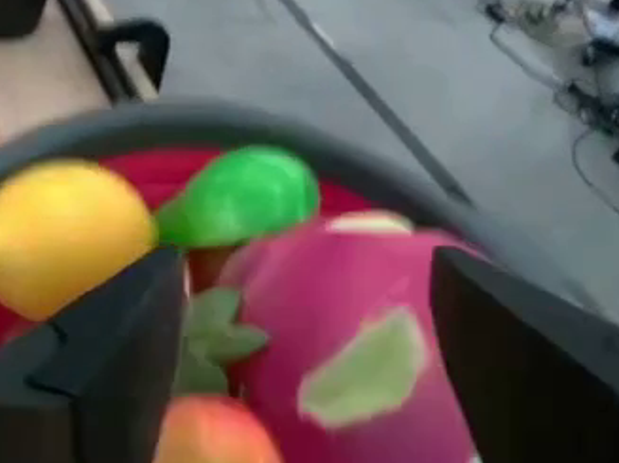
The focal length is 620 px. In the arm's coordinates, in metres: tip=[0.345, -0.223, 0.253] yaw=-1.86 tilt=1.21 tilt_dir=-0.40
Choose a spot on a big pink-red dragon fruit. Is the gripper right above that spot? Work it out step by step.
Big pink-red dragon fruit: at (354, 342)
Spot straight below the gripper: (246, 377)
Gap right in the image ≈ 0.019 m
Gap up in the image ≈ 0.003 m
Image right, in the arm's axes = (cos(yaw), sin(yaw)) = (cos(-1.86), sin(-1.86)) = (-0.285, -0.958)
Image up, in the arm's axes = (-sin(yaw), cos(yaw)) = (0.958, -0.285)
Move = gap right × image right + gap up × image up = 0.019 × (-0.285, -0.958) + 0.003 × (0.958, -0.285) = (-0.003, -0.019) m
Target = tip + move = (0.345, -0.223) + (-0.003, -0.019) = (0.342, -0.242) m
Length of the move = √((-0.003)² + (-0.019)²) = 0.019 m
Lined up (within 0.02 m)? 0.019 < 0.02, so yes
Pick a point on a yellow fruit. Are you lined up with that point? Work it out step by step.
Yellow fruit: at (55, 233)
Spot straight below the gripper: (246, 377)
Gap right in the image ≈ -0.048 m
Gap up in the image ≈ 0.035 m
Image right, in the arm's axes = (cos(yaw), sin(yaw)) = (cos(-1.86), sin(-1.86)) = (-0.285, -0.958)
Image up, in the arm's axes = (-sin(yaw), cos(yaw)) = (0.958, -0.285)
Move = gap right × image right + gap up × image up = -0.048 × (-0.285, -0.958) + 0.035 × (0.958, -0.285) = (0.047, 0.036) m
Target = tip + move = (0.345, -0.223) + (0.047, 0.036) = (0.392, -0.187) m
Length of the move = √(0.047² + 0.036²) = 0.059 m
Lined up (within 0.02 m)? 0.059 ≥ 0.02, so no
